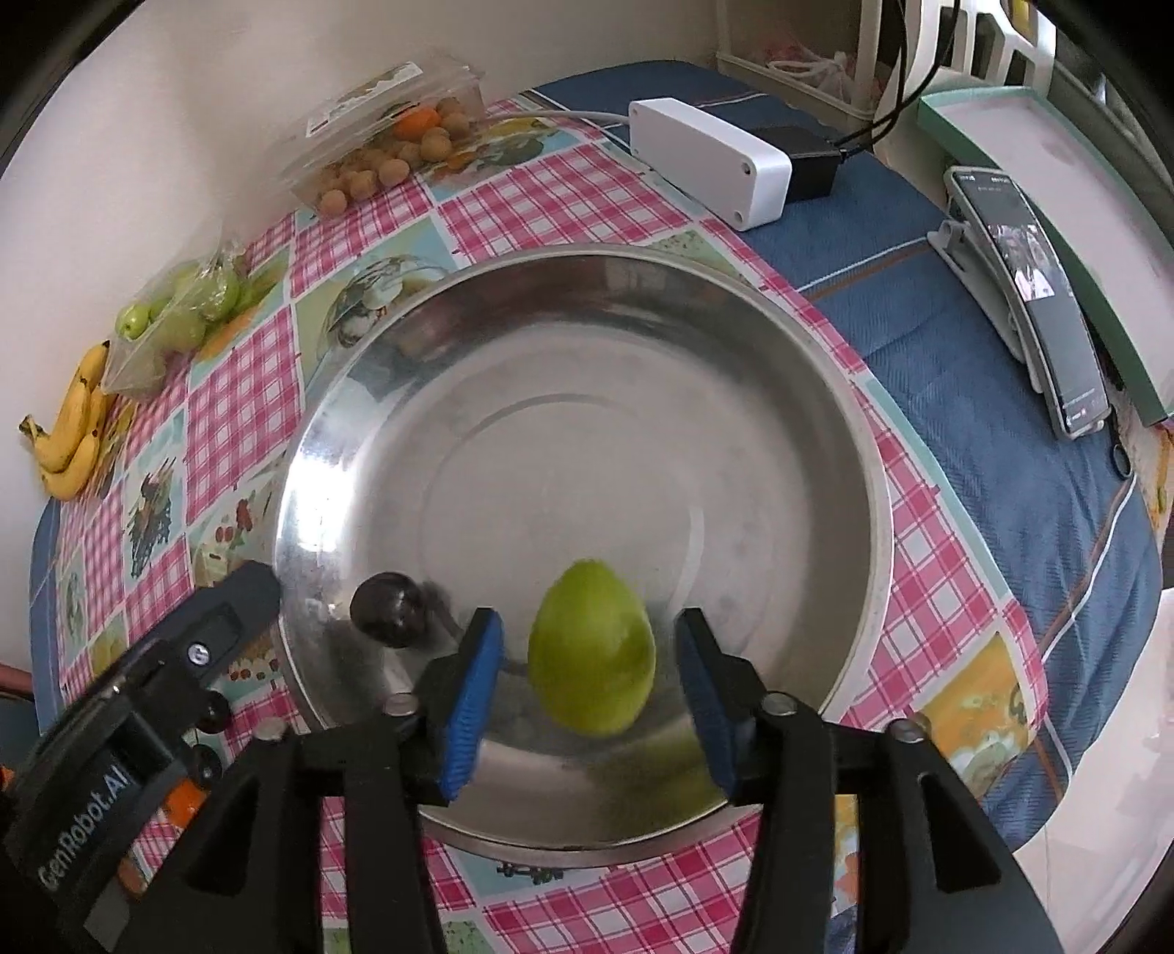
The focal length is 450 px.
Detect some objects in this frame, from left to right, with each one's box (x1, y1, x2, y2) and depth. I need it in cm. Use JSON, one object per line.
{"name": "large metal bowl", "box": [272, 246, 892, 866], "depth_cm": 18.6}
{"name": "brown longan fruit", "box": [315, 170, 345, 197], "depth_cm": 24.3}
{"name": "brown longan fruit", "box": [318, 189, 348, 219], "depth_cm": 27.0}
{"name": "brown longan fruit", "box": [339, 150, 367, 179], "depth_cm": 24.2}
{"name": "brown longan fruit", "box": [348, 170, 378, 201], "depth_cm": 26.7}
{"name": "brown longan fruit", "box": [378, 158, 412, 188], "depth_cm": 26.7}
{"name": "brown longan fruit", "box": [398, 142, 423, 171], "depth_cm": 26.7}
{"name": "brown longan fruit", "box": [420, 131, 453, 163], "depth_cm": 26.3}
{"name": "green pear", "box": [528, 560, 656, 737], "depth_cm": 11.6}
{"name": "white power adapter", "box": [629, 98, 792, 231], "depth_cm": 17.3}

